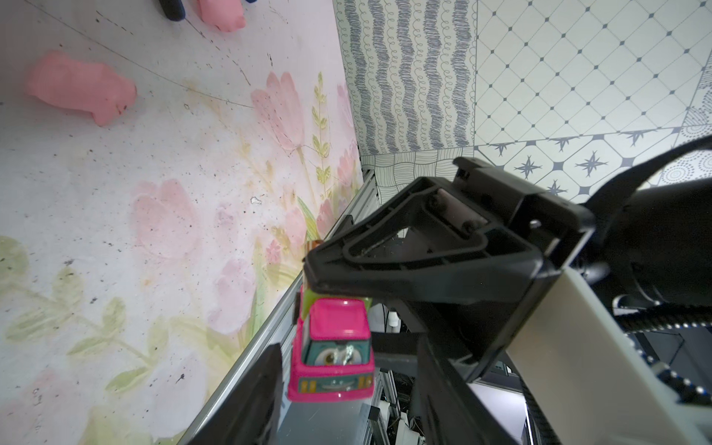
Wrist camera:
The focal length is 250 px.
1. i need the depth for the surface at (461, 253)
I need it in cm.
9.1 cm
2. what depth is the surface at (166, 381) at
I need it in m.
0.215 m
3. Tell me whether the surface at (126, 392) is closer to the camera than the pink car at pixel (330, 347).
nope
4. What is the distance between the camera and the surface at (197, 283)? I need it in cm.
24.0 cm
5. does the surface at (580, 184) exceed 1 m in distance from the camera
nope
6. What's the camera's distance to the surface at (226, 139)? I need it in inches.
10.6 in
